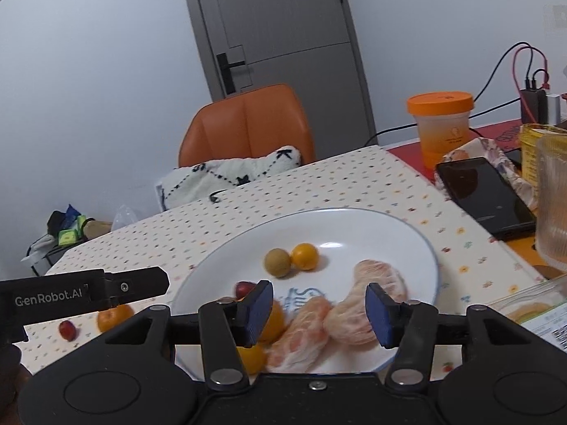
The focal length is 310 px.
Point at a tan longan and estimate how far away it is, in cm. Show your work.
Location: (277, 262)
Endpoints: (277, 248), (277, 278)
Size in the image = 278 - 248 = 30 px
Actual size ≈ 2.7 cm
Distance = focal length * actual size / size in the image = 310 * 2.7 / 30 = 27.9 cm
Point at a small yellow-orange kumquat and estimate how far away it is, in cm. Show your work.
Location: (305, 256)
Endpoints: (291, 257), (319, 257)
Size in the image = 319 - 291 = 28 px
Actual size ≈ 2.5 cm
Distance = focal length * actual size / size in the image = 310 * 2.5 / 28 = 27.7 cm
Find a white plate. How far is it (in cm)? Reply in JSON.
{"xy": [391, 222], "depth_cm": 26.4}
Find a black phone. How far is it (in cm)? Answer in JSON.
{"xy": [484, 193], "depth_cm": 31.2}
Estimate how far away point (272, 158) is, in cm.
88.1
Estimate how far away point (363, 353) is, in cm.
18.1
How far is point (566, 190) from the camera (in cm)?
18.2
